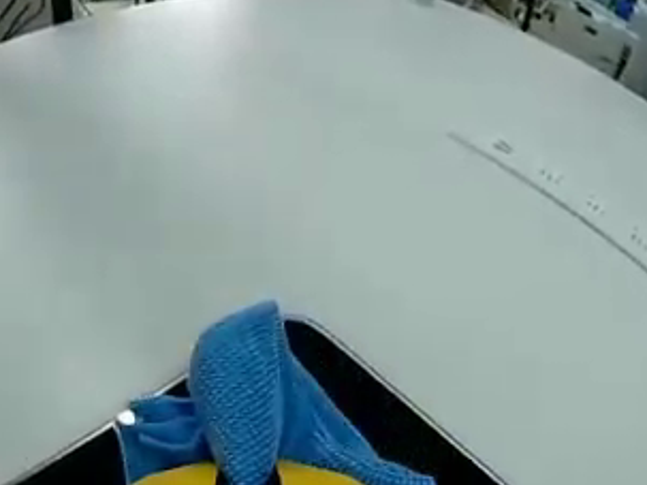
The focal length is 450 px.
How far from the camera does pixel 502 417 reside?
160 millimetres

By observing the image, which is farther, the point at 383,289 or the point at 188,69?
the point at 188,69

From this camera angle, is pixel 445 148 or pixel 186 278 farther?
pixel 445 148

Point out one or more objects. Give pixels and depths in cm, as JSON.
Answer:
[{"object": "blue cloth", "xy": [255, 404], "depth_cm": 11.2}, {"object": "round white table", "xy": [50, 212], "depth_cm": 19.9}]

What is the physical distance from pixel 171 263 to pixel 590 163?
1.201 feet

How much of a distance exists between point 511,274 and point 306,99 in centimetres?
19.8

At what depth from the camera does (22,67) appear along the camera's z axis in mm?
342

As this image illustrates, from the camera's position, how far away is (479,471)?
0.137 metres

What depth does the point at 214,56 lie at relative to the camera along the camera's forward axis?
1.250 ft

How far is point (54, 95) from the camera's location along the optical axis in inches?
11.71

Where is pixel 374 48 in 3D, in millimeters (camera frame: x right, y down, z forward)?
(64, -211, 463)

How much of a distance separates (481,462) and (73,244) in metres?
0.197

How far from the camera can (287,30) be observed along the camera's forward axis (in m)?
0.472

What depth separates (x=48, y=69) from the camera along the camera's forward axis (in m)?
0.338

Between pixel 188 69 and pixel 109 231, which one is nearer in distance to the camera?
pixel 109 231

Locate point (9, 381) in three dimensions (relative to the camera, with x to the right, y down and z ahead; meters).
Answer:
(-0.113, 0.051, 0.130)

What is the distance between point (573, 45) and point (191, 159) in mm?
2753

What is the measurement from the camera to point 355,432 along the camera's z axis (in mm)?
124
